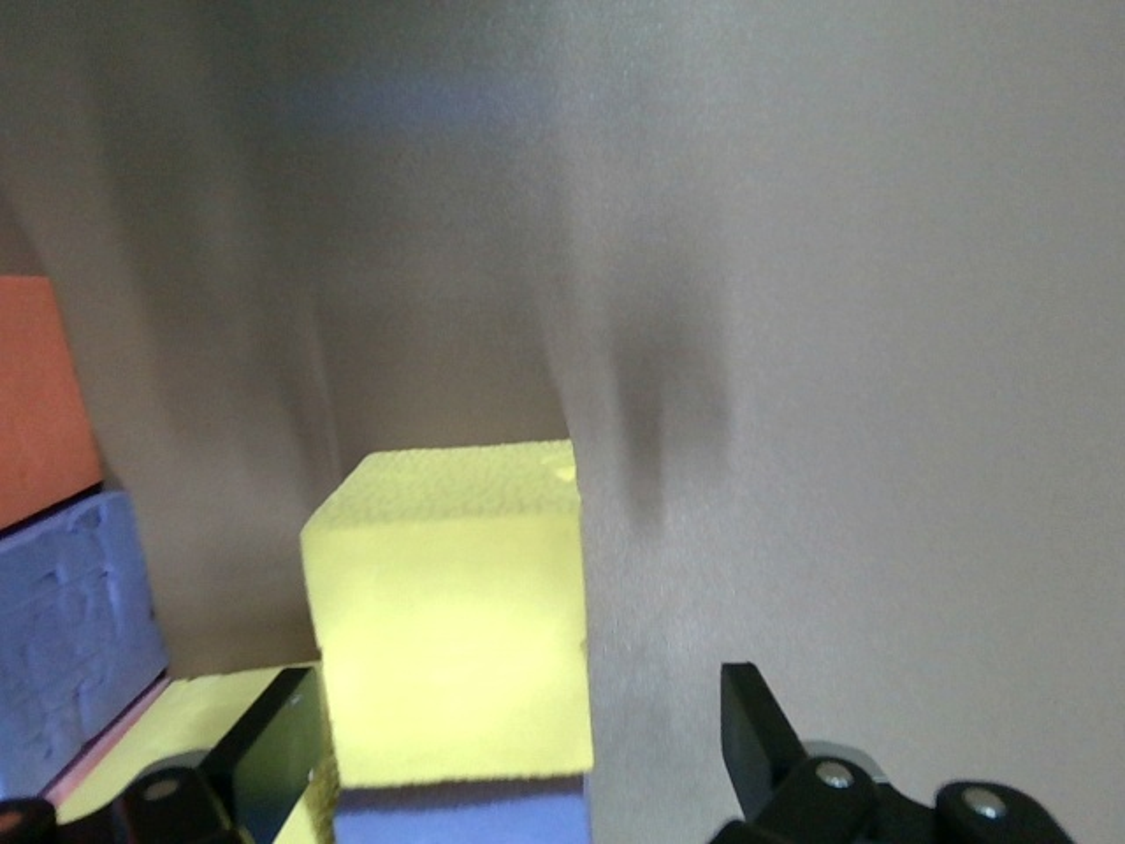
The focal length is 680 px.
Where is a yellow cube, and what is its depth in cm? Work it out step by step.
Location: (449, 607)
Edge pixels: (312, 623), (584, 607)
Span in pixels = sqrt((584 - 312)^2 + (623 - 607)^2) = 272 px
Physical span ≈ 5.4 cm
Distance from the camera = focal length * physical span / span in pixels = 680 * 5.4 / 272 = 13.5 cm
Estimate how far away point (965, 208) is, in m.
0.185
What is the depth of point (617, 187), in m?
0.183
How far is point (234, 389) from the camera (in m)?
0.193
